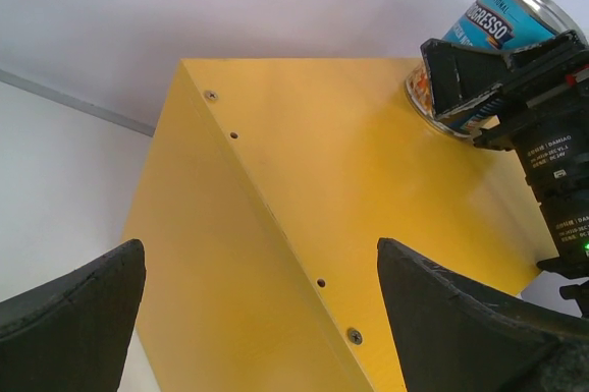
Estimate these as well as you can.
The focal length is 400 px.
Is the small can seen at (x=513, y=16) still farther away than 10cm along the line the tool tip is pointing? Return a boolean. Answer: true
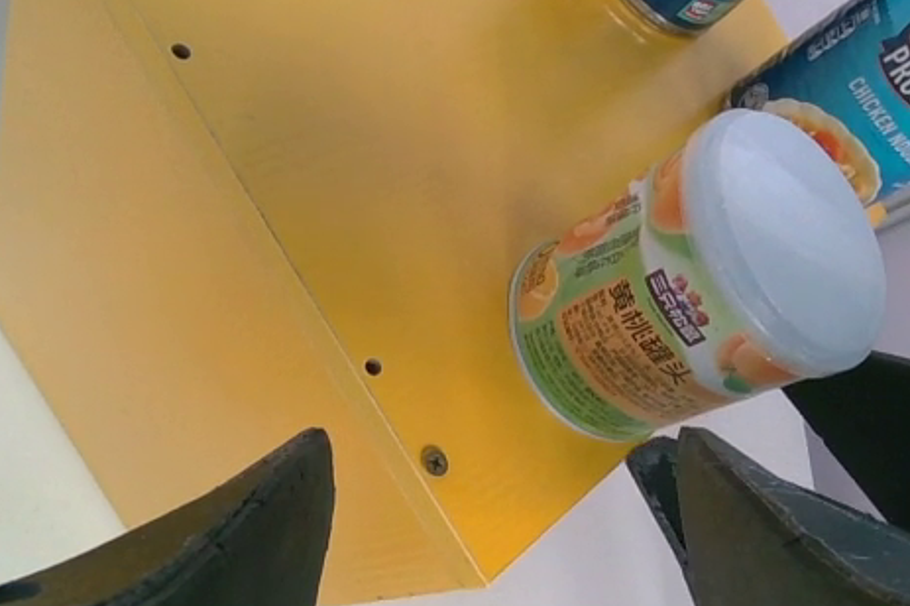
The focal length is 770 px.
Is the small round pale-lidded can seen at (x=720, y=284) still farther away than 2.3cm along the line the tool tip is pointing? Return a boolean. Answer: true
